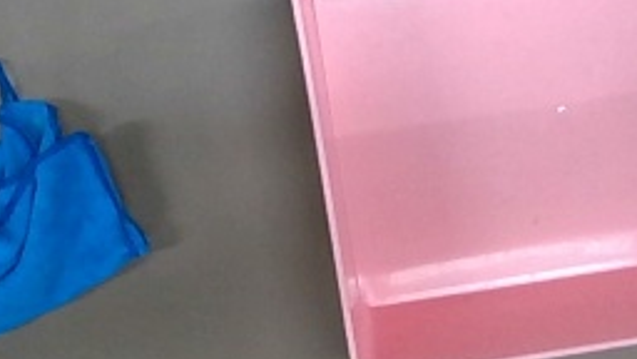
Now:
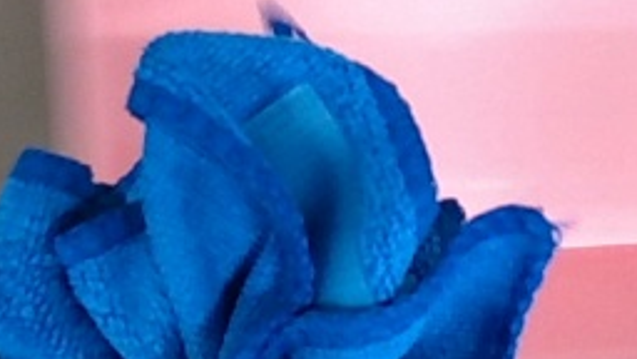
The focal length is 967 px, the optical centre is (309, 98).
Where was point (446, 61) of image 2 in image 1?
[569, 121]
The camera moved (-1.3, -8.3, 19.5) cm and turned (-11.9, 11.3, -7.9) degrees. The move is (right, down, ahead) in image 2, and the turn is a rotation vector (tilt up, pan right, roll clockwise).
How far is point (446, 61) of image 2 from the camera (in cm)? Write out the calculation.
Match in image 1: (569, 121)
Lens distortion: small
Corrected for the turn = (569, 121) rotated by (11.9, -11.3, 7.9) degrees = (383, -57)
Parallax in y = -57 − 61 = -118 px
Pixels from centre = -57 − 98 = -155 px
Depth = (focal length × move down − pixels from centre × move ahead) ÷ parallax = (967 × (-8.3) − (-155) × 19.5) ÷ (-118) = (-8026.1 − (-3022.5)) ÷ (-118) = -5003.6 ÷ (-118) = 42.4 cm
